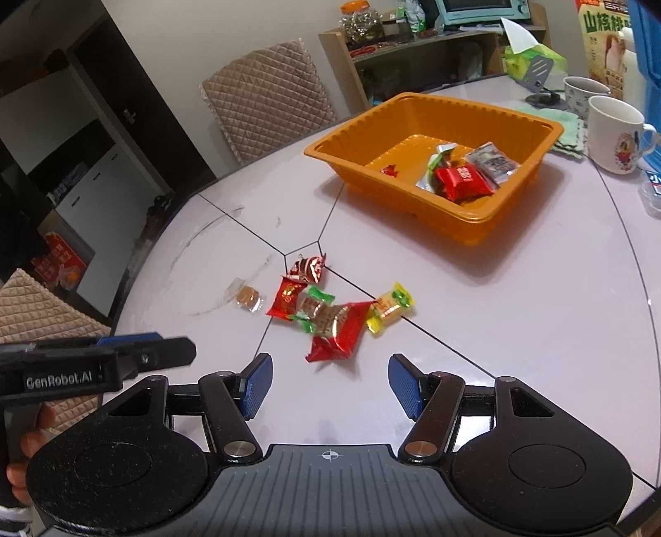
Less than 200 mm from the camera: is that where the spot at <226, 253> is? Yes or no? No
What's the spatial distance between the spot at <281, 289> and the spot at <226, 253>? That's roughly 165 mm.
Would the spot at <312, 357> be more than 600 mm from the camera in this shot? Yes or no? No
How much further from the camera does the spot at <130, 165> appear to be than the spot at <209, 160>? 1067 mm farther.
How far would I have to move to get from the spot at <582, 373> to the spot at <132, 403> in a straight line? Around 272 mm, point to point.
